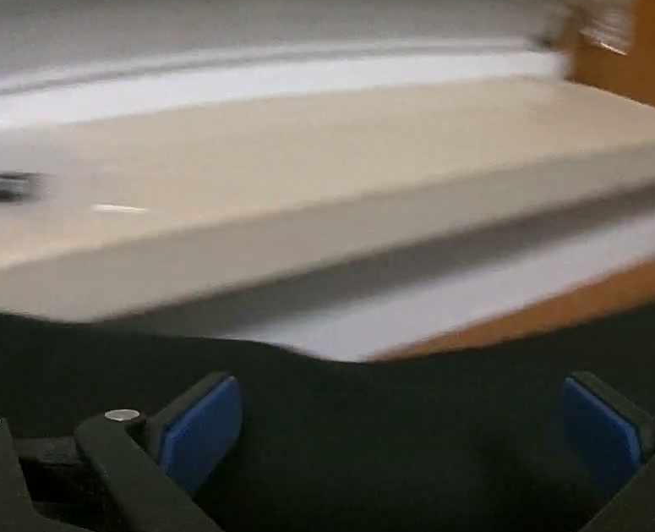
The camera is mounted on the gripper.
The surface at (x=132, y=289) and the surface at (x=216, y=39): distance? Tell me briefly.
approx 13.8cm
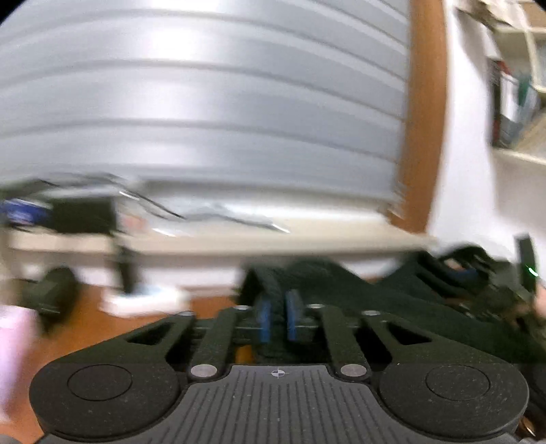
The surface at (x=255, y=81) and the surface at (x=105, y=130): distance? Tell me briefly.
approx 29.9cm
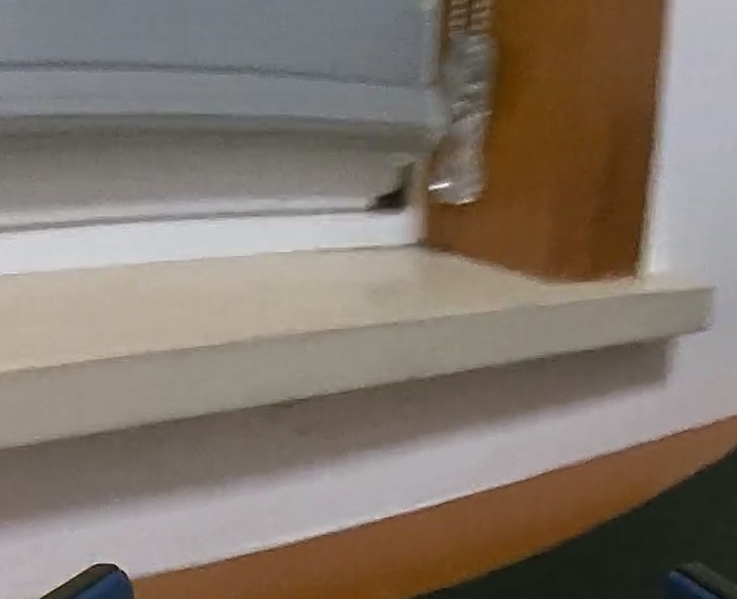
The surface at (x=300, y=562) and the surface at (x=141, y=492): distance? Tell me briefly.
approx 7.7cm
